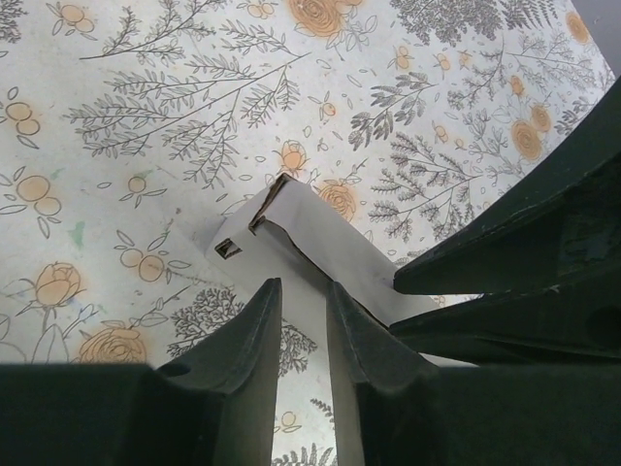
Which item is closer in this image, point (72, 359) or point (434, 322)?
point (434, 322)

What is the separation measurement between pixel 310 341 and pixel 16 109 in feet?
0.592

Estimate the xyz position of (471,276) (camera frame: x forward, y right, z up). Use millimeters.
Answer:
(143, 55, -15)

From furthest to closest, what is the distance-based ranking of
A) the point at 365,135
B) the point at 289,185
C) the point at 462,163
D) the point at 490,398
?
the point at 462,163 > the point at 365,135 > the point at 289,185 > the point at 490,398

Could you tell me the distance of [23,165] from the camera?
7.26 inches

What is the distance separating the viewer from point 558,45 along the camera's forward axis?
0.447 metres

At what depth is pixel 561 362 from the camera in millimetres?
95

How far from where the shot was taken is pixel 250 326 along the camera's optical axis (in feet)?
0.330

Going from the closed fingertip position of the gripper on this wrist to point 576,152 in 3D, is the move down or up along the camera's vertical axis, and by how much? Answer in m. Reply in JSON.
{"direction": "up", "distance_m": 0.040}

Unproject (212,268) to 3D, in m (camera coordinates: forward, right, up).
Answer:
(0.213, -0.050, -0.018)

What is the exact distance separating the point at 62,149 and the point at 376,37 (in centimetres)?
23.1

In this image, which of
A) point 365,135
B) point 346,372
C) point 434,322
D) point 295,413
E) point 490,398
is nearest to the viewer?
point 490,398

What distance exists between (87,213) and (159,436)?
0.178 metres

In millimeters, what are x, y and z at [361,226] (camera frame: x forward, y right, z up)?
(264, 32, 4)

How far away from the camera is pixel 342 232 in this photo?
157 mm

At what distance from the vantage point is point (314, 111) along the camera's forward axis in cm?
26.9

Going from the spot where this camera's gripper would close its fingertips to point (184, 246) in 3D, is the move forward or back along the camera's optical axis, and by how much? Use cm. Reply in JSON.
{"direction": "forward", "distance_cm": 6.0}

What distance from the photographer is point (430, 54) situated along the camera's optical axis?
0.339 meters

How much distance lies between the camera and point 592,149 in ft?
0.314

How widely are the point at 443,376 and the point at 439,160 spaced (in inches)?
11.72

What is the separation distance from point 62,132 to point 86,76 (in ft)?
0.110

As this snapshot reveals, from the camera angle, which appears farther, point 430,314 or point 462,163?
point 462,163

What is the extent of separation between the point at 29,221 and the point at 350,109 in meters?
0.198

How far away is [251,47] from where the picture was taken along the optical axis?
0.258 m

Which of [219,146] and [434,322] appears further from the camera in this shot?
[219,146]

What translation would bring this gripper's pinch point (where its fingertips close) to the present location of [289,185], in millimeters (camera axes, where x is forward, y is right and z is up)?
(3, -6, 37)

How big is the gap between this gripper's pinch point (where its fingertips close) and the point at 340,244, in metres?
0.021
